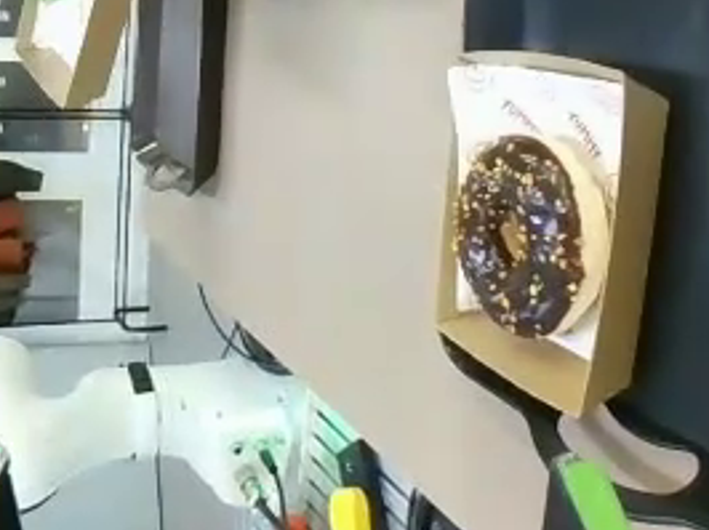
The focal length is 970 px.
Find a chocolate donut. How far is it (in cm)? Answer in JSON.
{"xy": [529, 217], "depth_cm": 41.1}
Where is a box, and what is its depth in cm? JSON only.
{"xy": [553, 371], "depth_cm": 41.3}
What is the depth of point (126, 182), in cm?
421.2
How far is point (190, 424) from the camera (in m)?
1.106
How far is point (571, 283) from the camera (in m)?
0.393
